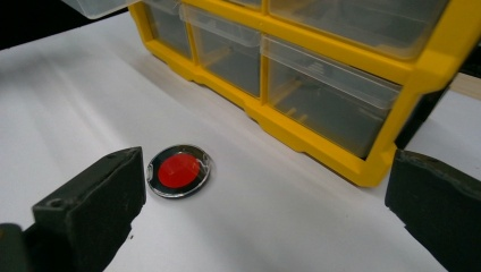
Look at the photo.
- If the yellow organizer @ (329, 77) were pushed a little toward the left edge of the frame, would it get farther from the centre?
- No.
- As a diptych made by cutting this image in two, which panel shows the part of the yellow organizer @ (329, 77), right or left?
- Right.
